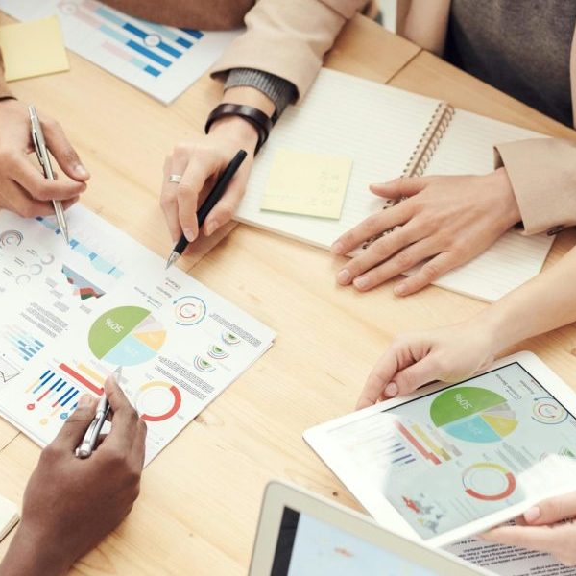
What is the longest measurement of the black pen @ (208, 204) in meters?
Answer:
0.14 m
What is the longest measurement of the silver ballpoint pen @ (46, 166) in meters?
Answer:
0.14 m
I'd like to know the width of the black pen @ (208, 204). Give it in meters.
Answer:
0.01 m
